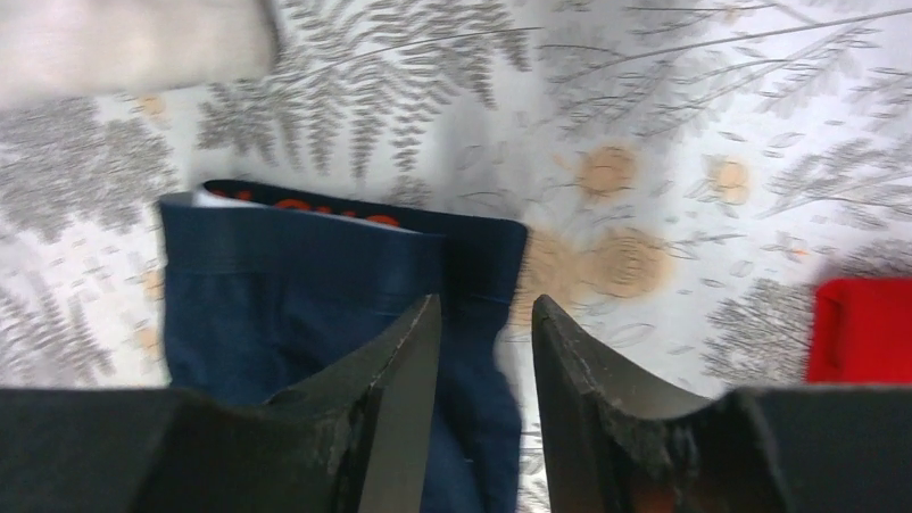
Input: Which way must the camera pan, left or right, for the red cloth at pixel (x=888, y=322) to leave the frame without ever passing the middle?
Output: left
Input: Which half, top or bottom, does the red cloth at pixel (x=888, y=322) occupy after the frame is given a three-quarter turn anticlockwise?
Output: bottom
